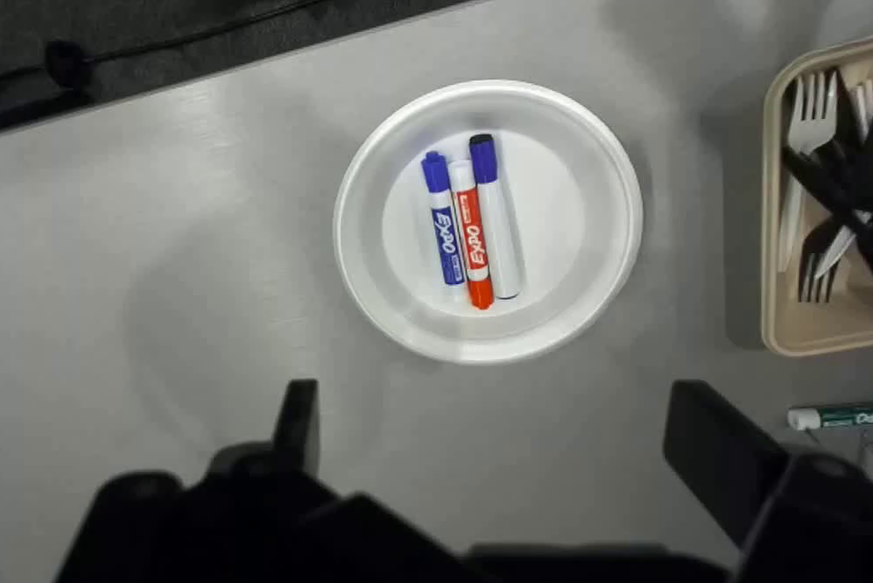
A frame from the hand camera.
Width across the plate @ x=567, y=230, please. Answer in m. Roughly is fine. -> Somewhere near 0.22m.
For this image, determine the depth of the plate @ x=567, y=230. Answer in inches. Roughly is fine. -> Maybe 19in.
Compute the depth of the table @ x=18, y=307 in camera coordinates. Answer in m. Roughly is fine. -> Its depth is about 0.57m.
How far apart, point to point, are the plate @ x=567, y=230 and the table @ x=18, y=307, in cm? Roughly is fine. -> About 47cm.
